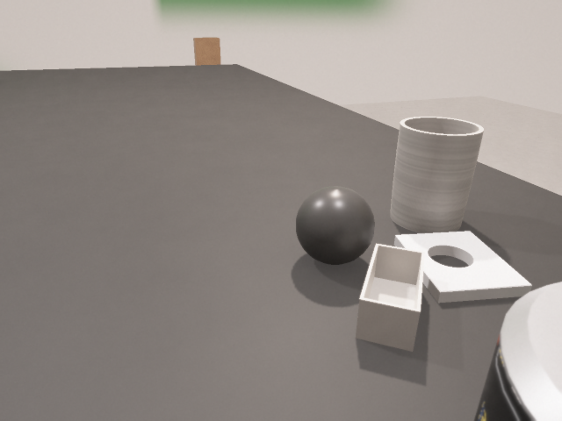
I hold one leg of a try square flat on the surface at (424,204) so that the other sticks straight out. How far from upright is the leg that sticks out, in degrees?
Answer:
roughly 88 degrees
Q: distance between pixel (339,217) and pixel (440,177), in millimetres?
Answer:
roughly 107 mm
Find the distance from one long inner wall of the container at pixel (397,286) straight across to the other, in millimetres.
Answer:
roughly 28 mm
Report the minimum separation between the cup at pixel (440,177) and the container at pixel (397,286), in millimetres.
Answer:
roughly 80 mm
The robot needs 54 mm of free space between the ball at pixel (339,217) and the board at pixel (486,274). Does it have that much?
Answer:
nope
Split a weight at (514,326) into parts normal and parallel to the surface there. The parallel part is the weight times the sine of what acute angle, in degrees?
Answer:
roughly 45 degrees
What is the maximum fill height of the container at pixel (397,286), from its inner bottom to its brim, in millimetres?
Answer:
roughly 25 mm
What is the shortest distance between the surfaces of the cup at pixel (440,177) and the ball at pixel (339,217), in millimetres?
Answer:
roughly 56 mm
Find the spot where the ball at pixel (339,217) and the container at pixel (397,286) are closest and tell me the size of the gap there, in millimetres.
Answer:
roughly 7 mm
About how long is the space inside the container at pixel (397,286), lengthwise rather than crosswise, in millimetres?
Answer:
roughly 61 mm
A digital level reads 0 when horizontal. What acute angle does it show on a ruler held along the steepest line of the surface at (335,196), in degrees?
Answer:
roughly 17 degrees
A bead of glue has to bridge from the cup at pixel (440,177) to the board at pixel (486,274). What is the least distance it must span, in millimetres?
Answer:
roughly 12 mm
